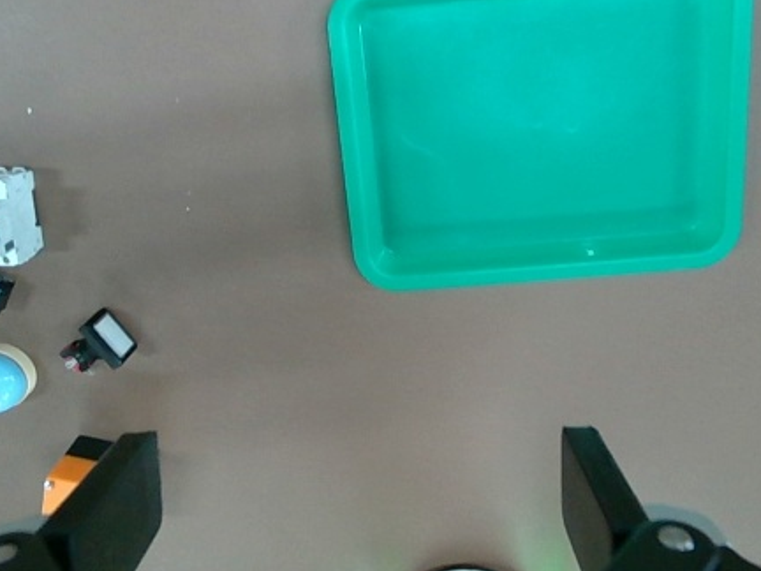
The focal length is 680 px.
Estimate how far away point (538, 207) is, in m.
0.60
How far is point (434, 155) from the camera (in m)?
0.59
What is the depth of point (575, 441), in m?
0.14
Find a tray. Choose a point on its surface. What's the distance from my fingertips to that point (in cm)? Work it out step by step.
Where the fingertips would meet: pixel (360, 441), depth: about 16.4 cm
Tray: pixel (545, 115), depth: about 57.8 cm
Ahead = object depth - fingertip depth = 57.8 - 16.4 = 41.4 cm
Right of the fingertips: about 12.9 cm
Down from the fingertips: about -12.6 cm
Total distance = sqrt(ahead^2 + right^2 + down^2) = sqrt(41.4^2 + 12.9^2 + (-12.6)^2) = 45.2 cm
